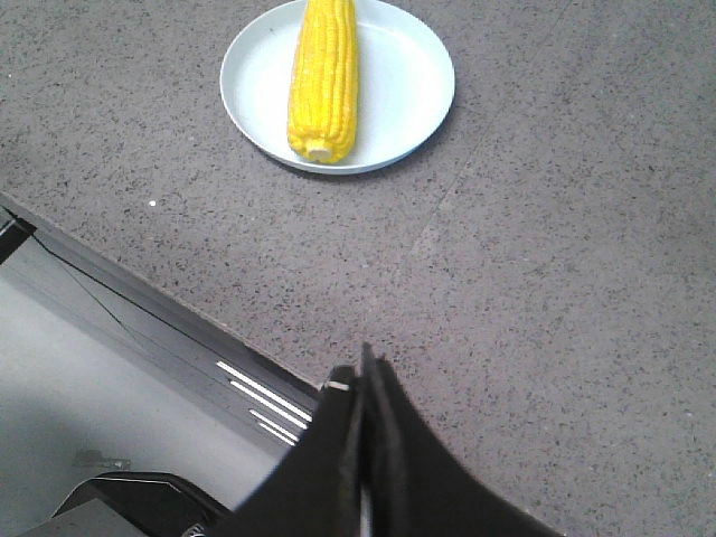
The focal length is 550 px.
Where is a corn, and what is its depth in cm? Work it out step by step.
Position in the image: (322, 76)
Opposite edges: (291, 79), (359, 83)
Size in pixels = √((359 − 291)² + (83 − 79)²) = 68 px
Physical size ≈ 5.0 cm
Depth = focal length × physical size ÷ size in pixels = 550 × 5.0 ÷ 68 = 40.4 cm
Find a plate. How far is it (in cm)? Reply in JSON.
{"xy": [408, 78], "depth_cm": 45.8}
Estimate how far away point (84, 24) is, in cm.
48.1
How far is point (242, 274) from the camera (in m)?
0.37
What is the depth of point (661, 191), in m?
0.41
